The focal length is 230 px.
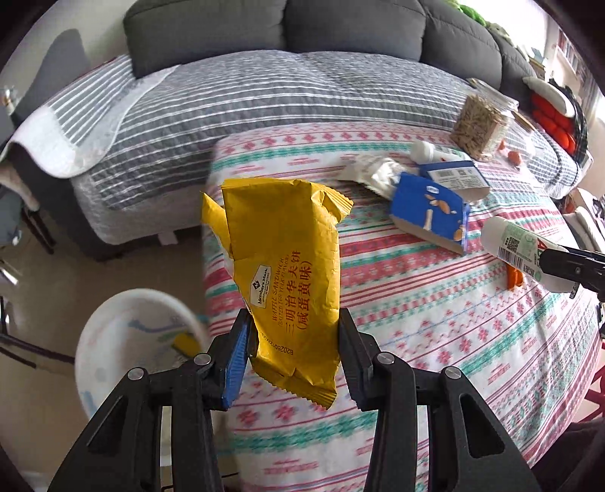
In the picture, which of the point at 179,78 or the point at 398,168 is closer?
the point at 398,168

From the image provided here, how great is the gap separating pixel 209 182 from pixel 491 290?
39.7 cm

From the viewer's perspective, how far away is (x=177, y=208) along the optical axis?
46.7cm

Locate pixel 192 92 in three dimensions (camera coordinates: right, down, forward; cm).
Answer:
(-20.4, -32.1, 34.1)

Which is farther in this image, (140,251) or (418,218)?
(140,251)

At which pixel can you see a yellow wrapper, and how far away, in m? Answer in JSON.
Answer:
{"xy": [286, 280], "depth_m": 0.093}

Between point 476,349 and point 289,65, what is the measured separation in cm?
65.9

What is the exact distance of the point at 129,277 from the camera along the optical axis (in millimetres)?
585

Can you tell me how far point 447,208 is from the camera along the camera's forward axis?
0.23 m

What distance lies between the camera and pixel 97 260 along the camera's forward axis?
23.20 inches

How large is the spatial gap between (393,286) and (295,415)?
148 mm

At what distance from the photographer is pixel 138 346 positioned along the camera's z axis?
0.28m

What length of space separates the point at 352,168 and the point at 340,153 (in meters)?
0.06

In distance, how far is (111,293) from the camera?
0.55 m

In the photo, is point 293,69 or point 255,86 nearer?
point 255,86

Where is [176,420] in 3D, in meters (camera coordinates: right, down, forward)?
(-0.032, 0.045, 0.045)

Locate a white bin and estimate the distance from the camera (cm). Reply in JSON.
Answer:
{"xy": [114, 341], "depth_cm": 22.9}

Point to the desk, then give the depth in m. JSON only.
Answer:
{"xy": [435, 322], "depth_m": 0.191}

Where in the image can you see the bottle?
[518, 254]

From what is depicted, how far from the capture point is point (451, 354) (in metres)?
0.17

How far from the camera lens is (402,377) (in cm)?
6.3
